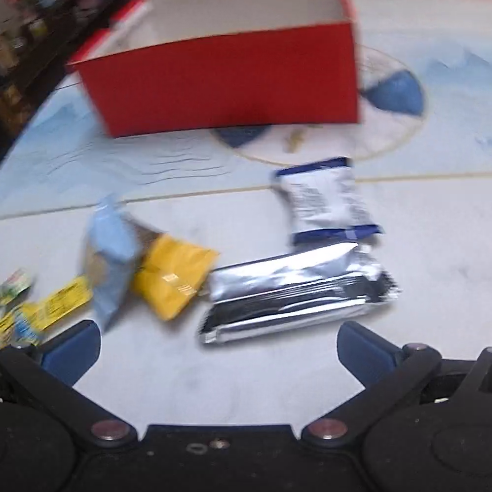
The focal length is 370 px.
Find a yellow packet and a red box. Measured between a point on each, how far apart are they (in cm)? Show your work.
Yellow packet: pixel (174, 274), depth: about 24.9 cm
Red box: pixel (228, 84), depth: about 31.2 cm
Gap across the image: about 16.8 cm
Depth gap = 31.2 - 24.9 = 6.3 cm
Distance = sqrt(gap across the image^2 + depth gap^2) = sqrt(16.8^2 + 6.3^2) = 17.9 cm
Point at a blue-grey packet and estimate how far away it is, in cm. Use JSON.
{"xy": [112, 257], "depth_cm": 22.2}
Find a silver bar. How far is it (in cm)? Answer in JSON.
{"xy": [297, 291], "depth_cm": 21.8}
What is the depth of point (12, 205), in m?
0.390
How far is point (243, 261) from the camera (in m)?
0.265
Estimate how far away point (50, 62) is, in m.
2.526
